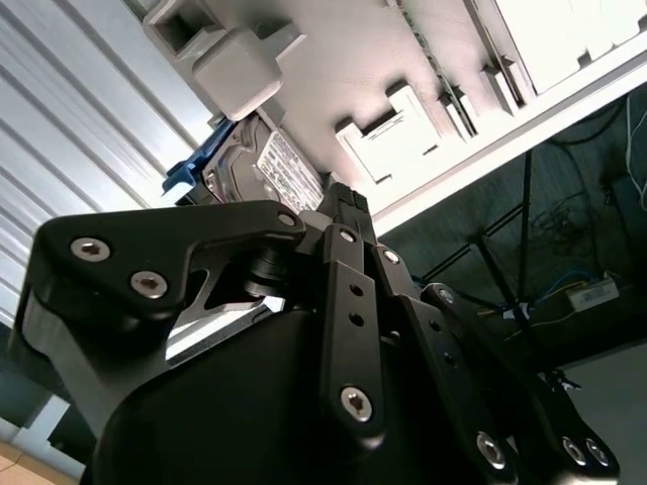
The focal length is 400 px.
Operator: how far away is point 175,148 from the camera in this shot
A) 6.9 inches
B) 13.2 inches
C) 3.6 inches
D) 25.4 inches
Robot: B) 13.2 inches
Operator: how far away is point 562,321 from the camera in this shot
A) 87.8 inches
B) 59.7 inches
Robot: B) 59.7 inches
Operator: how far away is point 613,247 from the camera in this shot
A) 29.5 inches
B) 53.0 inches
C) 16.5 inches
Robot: B) 53.0 inches
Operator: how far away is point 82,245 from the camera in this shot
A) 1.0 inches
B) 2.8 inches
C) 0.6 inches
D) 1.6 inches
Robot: B) 2.8 inches
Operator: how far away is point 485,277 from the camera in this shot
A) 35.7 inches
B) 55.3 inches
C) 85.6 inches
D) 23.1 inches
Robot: B) 55.3 inches
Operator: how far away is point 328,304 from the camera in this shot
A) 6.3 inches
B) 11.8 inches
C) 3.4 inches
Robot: C) 3.4 inches
